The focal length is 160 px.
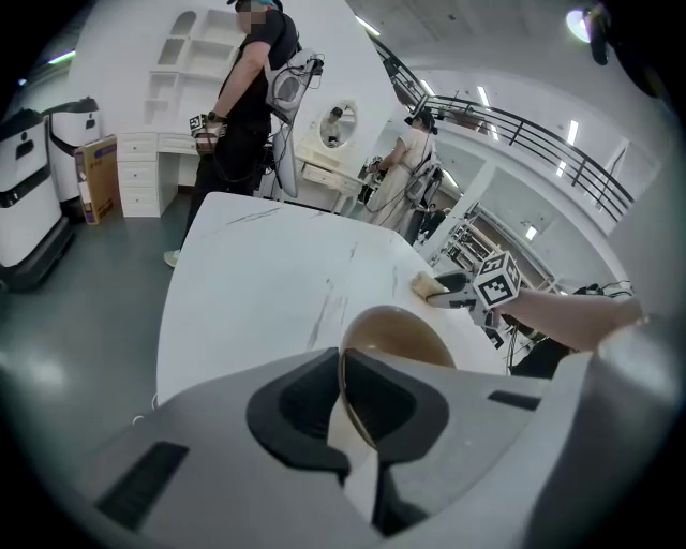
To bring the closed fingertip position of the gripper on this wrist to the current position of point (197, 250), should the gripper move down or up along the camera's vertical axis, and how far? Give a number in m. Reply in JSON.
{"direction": "up", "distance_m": 0.082}

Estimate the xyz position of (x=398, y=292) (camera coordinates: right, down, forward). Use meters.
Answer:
(0.125, 0.049, 0.343)

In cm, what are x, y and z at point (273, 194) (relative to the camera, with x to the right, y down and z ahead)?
(-83.7, -93.9, 181.3)

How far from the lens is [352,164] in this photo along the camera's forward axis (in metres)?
1.994

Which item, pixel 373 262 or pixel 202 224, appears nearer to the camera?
pixel 202 224

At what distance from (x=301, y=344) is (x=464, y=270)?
1.296ft

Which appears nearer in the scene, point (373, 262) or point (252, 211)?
point (252, 211)

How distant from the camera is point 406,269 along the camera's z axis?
0.454 metres

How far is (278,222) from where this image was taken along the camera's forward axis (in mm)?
332

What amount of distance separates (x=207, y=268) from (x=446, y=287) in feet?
1.625

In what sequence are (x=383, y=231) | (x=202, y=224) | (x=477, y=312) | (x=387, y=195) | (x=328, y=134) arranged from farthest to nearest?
(x=328, y=134)
(x=387, y=195)
(x=383, y=231)
(x=477, y=312)
(x=202, y=224)

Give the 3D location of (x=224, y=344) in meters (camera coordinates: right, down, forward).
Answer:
(-0.116, 0.075, 0.132)

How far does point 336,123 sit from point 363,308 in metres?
2.196

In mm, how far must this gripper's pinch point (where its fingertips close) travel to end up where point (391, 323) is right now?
51

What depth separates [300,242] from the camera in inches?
12.39

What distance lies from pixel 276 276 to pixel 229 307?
0.080m

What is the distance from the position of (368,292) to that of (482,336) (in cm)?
44.6

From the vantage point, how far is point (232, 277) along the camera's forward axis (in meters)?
0.190

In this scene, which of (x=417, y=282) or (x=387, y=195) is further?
(x=387, y=195)

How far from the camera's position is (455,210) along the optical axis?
2.642 metres

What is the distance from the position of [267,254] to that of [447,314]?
1.461 ft

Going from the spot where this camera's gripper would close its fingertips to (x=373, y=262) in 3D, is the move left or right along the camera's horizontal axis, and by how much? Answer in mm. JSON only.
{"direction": "right", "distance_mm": 71}

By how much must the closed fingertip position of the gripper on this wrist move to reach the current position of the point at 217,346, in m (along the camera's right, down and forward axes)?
(-0.130, 0.022, 0.017)

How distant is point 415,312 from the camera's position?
1.040 ft

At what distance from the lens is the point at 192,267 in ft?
0.549

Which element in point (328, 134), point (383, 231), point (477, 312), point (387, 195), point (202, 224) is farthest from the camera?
point (328, 134)

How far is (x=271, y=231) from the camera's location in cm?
30.0
